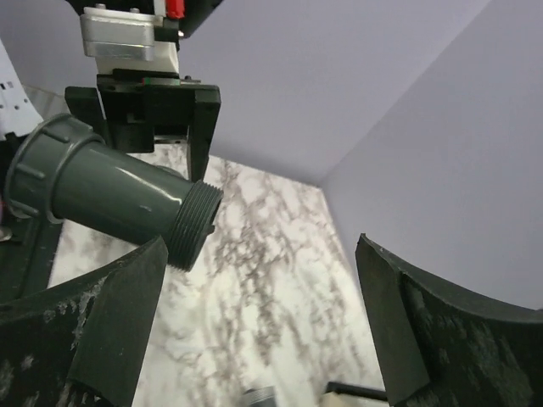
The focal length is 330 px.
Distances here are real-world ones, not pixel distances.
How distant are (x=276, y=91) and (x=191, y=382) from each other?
66.6 centimetres

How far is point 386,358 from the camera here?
11.2 centimetres

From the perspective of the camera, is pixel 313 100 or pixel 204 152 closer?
pixel 204 152

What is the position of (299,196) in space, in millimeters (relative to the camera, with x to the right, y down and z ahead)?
(80, -28, 1030)

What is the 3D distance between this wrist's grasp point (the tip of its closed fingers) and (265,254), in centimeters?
66.1

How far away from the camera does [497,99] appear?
0.708 m

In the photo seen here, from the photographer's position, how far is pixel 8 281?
1.605 feet

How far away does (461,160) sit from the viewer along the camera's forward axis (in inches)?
29.58

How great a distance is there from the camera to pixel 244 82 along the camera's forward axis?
803 millimetres

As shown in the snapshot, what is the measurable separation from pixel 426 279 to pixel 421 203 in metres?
0.785

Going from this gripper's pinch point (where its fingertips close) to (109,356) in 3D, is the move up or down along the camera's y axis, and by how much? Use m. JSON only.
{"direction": "down", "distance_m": 0.025}

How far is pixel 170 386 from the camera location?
0.521 metres

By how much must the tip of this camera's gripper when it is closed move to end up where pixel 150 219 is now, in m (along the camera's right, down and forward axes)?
(-0.063, -0.012, 0.037)

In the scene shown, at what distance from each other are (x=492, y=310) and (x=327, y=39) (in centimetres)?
80.0

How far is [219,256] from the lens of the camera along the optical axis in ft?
2.383

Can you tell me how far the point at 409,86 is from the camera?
2.983 ft

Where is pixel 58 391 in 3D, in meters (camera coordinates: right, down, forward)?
(-0.049, 0.042, 0.075)

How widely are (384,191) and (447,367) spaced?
885 mm

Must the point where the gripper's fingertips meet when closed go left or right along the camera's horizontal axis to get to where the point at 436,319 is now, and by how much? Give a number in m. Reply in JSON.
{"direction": "right", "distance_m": 0.044}

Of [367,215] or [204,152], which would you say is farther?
[367,215]

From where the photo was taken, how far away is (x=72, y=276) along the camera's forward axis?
0.540m

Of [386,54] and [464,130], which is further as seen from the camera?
[386,54]

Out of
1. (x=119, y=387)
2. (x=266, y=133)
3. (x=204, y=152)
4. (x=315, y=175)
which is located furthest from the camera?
(x=315, y=175)

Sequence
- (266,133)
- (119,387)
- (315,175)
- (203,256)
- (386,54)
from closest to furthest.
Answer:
(119,387), (203,256), (386,54), (266,133), (315,175)

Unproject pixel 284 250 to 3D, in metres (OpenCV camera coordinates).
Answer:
(0.027, 0.115, 0.846)

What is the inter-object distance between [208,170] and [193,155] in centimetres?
58.5

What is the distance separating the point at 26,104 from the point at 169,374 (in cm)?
45.8
